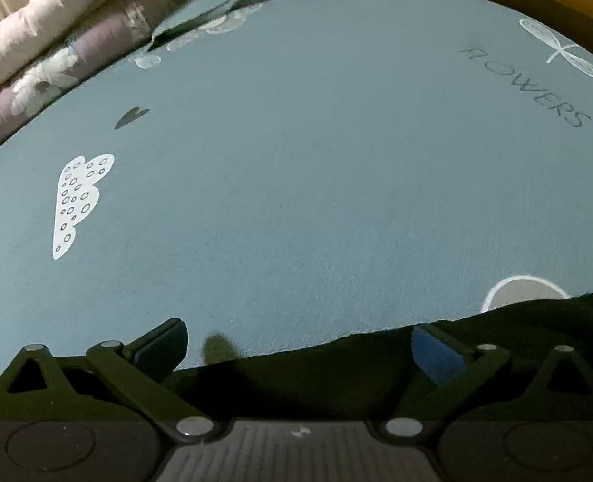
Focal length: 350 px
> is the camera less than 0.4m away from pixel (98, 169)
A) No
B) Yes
B)
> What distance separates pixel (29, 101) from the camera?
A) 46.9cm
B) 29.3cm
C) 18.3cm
A)
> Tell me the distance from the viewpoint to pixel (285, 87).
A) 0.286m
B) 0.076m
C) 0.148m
A)
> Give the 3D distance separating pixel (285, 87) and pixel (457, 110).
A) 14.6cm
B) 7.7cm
A)
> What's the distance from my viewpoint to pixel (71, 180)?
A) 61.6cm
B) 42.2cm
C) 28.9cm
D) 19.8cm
C)
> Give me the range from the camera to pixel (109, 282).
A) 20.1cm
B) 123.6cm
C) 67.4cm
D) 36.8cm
A)
